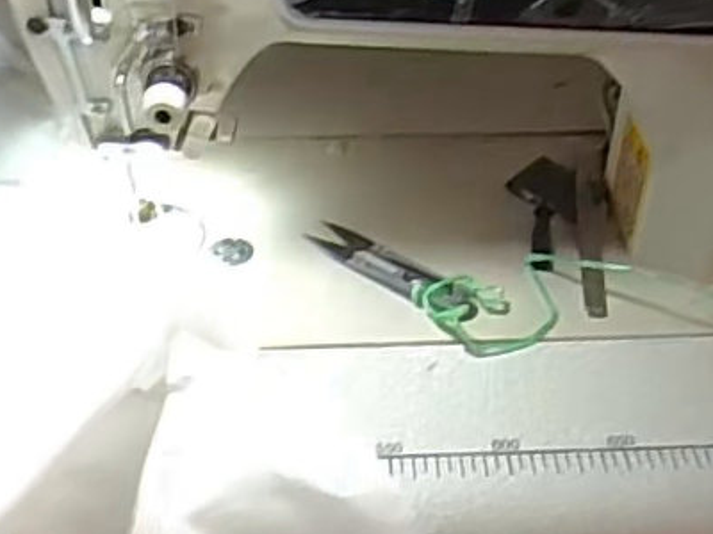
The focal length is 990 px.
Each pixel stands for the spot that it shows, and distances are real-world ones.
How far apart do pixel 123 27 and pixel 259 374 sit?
15.6 cm

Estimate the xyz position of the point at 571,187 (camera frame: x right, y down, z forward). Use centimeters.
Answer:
(11.7, -4.3, 53.9)

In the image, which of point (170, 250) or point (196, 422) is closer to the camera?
point (196, 422)

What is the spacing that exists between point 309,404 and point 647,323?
0.167 m

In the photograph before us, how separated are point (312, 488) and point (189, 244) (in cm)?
17.0

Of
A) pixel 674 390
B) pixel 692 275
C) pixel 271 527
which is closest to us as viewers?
pixel 271 527

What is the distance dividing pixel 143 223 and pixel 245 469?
0.167 meters

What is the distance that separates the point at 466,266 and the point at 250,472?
0.162 metres

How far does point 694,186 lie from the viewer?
46.3 centimetres

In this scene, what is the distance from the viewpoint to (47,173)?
0.520 metres

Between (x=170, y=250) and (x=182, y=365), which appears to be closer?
(x=182, y=365)

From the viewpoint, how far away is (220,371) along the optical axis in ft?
1.414

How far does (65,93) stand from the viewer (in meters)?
0.439

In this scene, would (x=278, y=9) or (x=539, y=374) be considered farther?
(x=539, y=374)

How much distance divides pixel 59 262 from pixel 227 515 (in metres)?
0.173

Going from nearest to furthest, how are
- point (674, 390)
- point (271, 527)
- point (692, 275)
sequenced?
point (271, 527) → point (674, 390) → point (692, 275)

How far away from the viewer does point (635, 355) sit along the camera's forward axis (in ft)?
1.489

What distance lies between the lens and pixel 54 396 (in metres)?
0.346

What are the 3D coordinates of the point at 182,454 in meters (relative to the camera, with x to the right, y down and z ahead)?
(-0.070, 0.076, 0.404)

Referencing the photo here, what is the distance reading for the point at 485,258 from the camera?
0.507 meters

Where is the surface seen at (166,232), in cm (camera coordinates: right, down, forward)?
(-9.8, -1.8, 51.8)

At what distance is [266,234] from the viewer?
0.525 metres

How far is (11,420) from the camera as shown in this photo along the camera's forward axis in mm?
331
